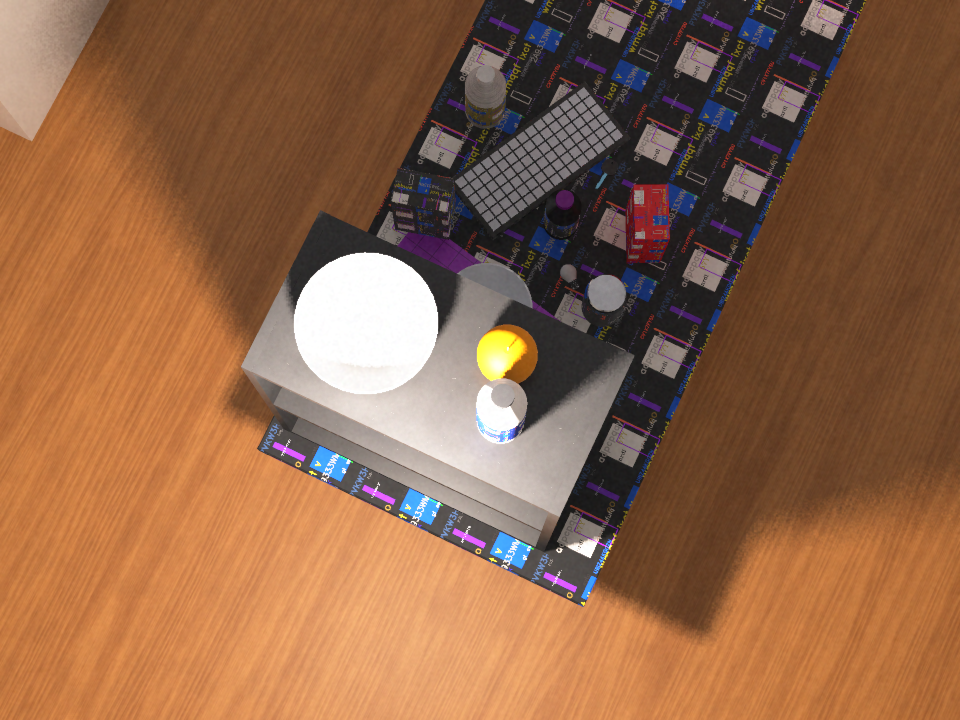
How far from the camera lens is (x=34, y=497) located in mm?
3834

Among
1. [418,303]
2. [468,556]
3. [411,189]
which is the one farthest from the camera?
[468,556]

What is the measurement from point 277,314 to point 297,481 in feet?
4.482

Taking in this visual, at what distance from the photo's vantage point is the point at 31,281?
3.922 metres

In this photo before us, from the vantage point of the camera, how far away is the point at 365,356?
8.216ft

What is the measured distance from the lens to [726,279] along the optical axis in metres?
3.118

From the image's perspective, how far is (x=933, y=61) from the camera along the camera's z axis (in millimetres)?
4022

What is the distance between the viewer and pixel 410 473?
3.038 m

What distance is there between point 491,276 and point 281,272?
0.945 metres

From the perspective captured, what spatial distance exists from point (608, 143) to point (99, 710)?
1.611 meters

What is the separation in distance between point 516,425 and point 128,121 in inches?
75.53

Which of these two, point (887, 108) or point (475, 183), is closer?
point (475, 183)

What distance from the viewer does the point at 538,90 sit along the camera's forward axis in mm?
3181

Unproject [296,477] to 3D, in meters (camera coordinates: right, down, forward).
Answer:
(-0.389, 0.249, 3.844)

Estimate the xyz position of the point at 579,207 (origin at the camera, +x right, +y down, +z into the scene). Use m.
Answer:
(0.166, -0.254, 3.026)

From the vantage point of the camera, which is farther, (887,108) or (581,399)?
(887,108)

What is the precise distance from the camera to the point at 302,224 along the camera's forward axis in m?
3.948
